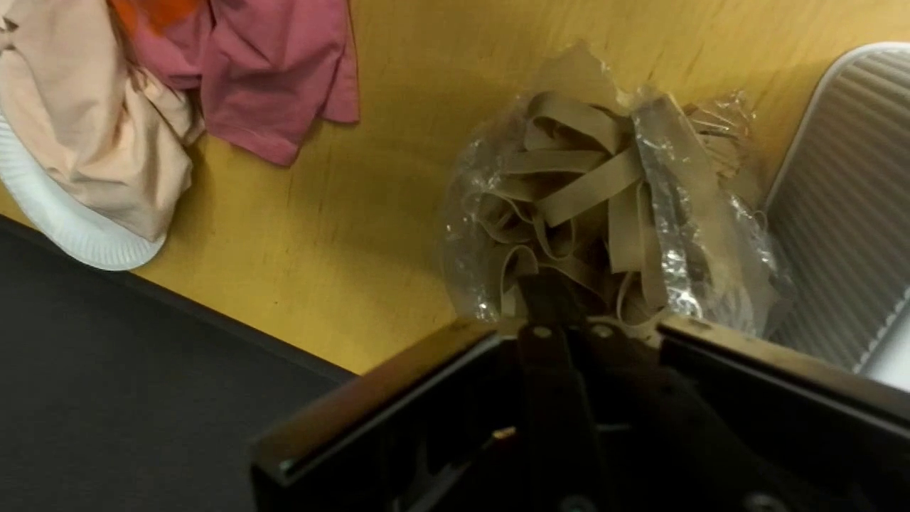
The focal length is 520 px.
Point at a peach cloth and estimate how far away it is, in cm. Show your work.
Location: (102, 123)
Opposite edges: (34, 156), (140, 68)
Size in the image = √((140 − 34)² + (156 − 68)²) = 138 px
Real size ≈ 10.4 cm
Depth = focal length × real size ÷ size in the image = 520 × 10.4 ÷ 138 = 39.2 cm
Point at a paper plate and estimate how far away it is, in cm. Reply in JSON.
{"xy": [93, 239], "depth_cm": 53.4}
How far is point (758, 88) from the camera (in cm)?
31.0
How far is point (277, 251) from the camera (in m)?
0.481
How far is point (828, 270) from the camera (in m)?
0.238
